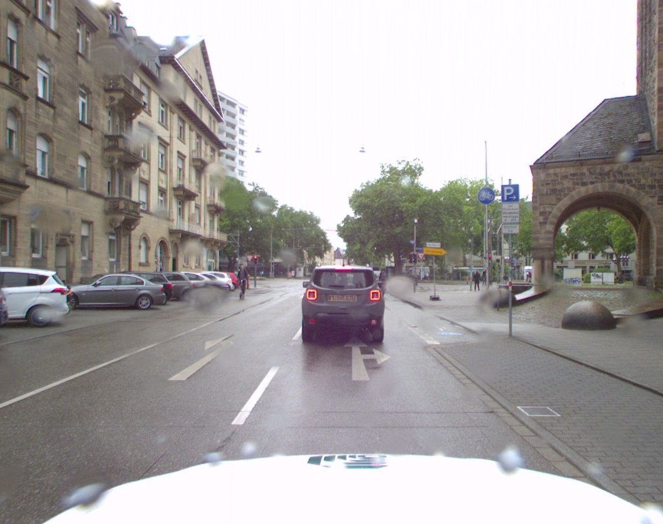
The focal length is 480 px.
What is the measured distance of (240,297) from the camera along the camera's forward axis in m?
30.4

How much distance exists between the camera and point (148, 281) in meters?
20.0

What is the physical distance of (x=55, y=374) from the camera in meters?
7.58

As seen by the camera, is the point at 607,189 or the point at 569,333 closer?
the point at 569,333

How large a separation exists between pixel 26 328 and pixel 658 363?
47.0 ft

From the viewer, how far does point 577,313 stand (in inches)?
487

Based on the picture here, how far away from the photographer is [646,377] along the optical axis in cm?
652

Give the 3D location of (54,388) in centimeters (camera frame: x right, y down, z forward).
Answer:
(-371, 167, 650)

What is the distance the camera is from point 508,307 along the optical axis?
62.4 feet

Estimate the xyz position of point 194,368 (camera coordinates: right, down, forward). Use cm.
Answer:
(-218, 169, 771)

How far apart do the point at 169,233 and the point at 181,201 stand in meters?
4.86

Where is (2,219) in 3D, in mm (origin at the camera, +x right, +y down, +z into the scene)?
(-13858, -1738, 20655)

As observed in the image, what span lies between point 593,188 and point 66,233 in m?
26.3

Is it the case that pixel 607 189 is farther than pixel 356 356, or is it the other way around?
pixel 607 189

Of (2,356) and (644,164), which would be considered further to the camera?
(644,164)

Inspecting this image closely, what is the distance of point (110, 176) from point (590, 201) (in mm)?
28762

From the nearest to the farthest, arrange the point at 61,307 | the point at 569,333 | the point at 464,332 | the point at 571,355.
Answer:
the point at 571,355, the point at 569,333, the point at 464,332, the point at 61,307

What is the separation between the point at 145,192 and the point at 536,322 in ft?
96.7

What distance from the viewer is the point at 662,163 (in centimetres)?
2204

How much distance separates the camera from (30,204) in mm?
22113

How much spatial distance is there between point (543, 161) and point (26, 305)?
2288 cm

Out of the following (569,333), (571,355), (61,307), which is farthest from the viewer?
(61,307)

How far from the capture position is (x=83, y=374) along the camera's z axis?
7530mm
